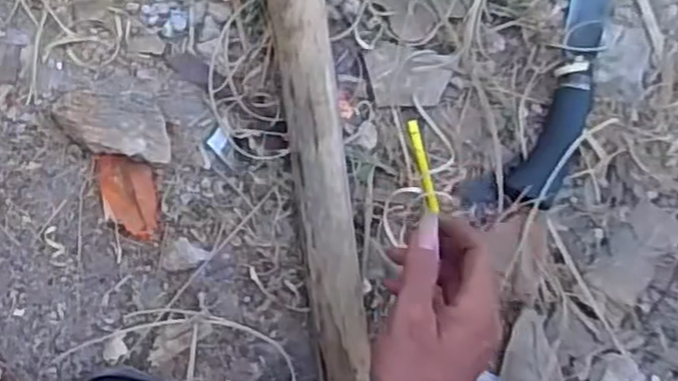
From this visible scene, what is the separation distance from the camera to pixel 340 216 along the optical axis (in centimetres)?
54.5

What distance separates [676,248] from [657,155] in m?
0.079

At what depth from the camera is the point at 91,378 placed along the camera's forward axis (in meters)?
0.510

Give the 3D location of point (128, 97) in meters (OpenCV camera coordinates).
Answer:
(-0.157, -0.069, 0.501)

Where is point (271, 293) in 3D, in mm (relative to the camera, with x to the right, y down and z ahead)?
(-57, 79, 566)

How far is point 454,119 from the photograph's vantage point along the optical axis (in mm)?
622

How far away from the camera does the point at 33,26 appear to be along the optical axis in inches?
19.27

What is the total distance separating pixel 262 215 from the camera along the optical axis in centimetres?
56.2

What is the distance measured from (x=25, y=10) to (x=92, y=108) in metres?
0.097

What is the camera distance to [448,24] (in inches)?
23.83

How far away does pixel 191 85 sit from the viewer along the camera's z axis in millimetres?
535

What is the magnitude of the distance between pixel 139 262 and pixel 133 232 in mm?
32

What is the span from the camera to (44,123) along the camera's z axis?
49.6 centimetres

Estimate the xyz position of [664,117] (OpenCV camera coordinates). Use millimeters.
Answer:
(265, -69, 692)

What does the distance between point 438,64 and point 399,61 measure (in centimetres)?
3.5

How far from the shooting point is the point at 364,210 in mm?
595
